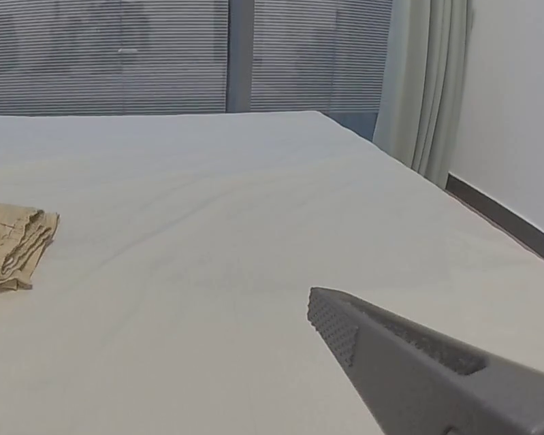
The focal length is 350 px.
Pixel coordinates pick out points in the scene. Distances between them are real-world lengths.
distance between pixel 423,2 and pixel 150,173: 1.36 m.
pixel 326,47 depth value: 1.51 m.
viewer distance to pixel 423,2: 1.37 m.
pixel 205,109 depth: 1.58 m.
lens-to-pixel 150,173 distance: 0.86 m.
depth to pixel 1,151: 0.83 m.
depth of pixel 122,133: 1.10 m.
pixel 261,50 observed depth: 1.41 m.
